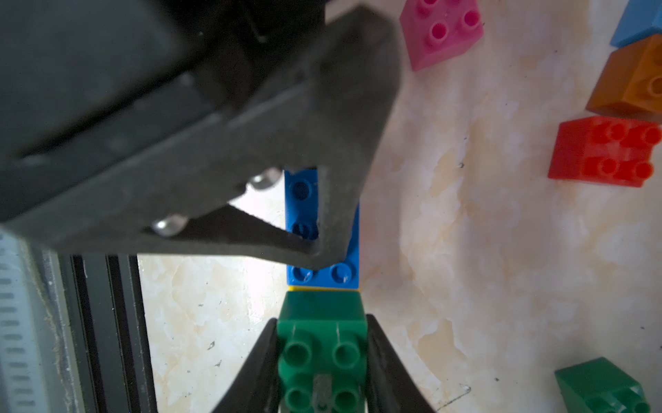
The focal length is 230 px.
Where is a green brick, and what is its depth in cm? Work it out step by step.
Position in the image: (322, 323)
Opposite edges: (281, 351), (366, 351)
Apparent size = 366 - 281 = 85 px
Real size: about 2.8 cm
Distance from the camera = focal length * real size / apparent size = 230 * 2.8 / 85 = 7.6 cm
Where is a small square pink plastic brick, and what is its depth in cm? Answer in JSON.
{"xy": [442, 24], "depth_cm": 11.7}
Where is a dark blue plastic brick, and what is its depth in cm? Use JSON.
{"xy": [339, 276], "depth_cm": 9.9}
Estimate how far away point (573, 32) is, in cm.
13.3
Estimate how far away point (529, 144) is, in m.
0.141
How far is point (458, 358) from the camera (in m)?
0.159
